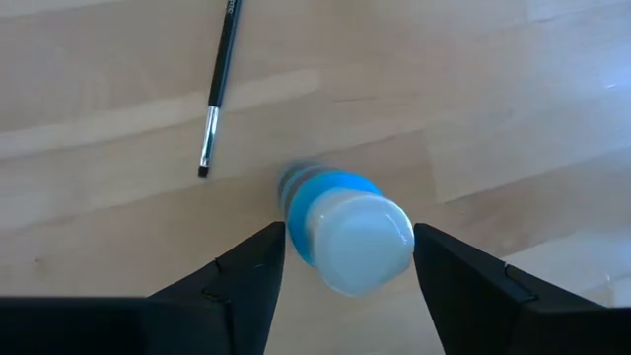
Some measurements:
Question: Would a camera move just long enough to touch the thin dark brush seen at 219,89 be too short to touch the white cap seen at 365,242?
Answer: No

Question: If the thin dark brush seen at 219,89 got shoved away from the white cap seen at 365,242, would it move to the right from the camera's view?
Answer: No

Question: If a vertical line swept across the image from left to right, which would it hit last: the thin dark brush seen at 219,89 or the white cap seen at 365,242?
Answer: The white cap

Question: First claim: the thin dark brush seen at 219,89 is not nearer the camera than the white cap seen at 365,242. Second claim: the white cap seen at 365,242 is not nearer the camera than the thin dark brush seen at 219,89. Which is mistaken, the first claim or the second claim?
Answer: The second claim

